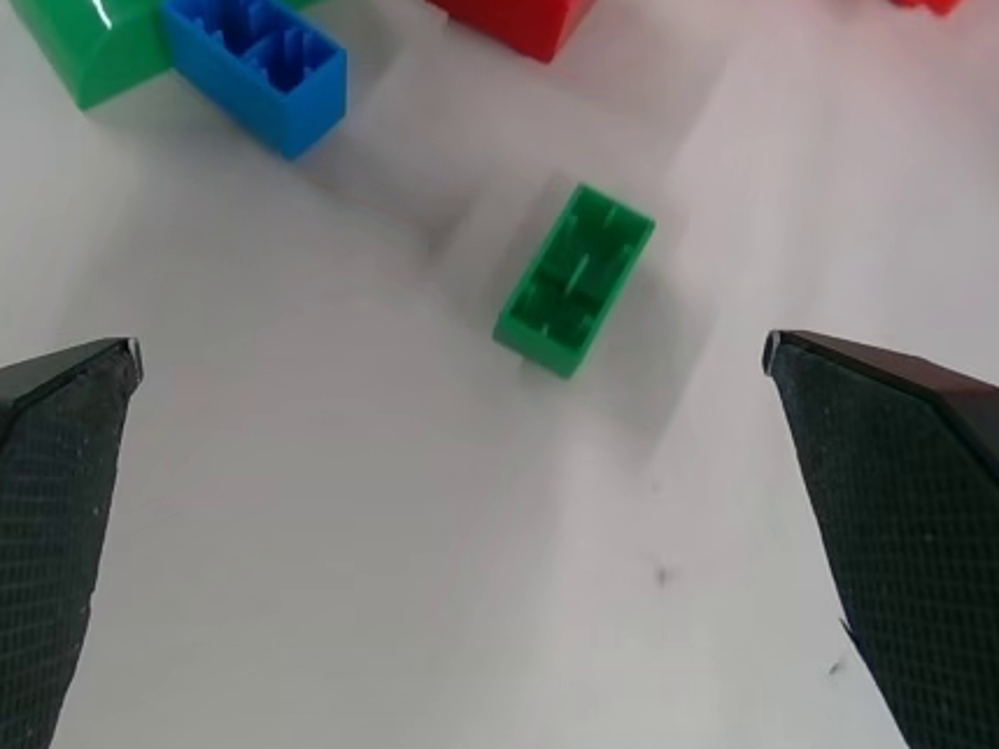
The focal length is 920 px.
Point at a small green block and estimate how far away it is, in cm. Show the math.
Location: (560, 303)
Edges: (530, 359), (616, 202)
Apparent size = sqrt((616 - 530)^2 + (359 - 202)^2) = 179 px
Real size ≈ 3.2 cm
Distance from the camera = focal length * real size / apparent size = 920 * 3.2 / 179 = 16.4 cm
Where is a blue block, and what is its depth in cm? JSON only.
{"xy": [245, 47], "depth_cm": 17.4}
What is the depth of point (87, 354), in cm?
9.0
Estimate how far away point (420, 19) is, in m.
0.197
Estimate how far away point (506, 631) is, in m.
0.148
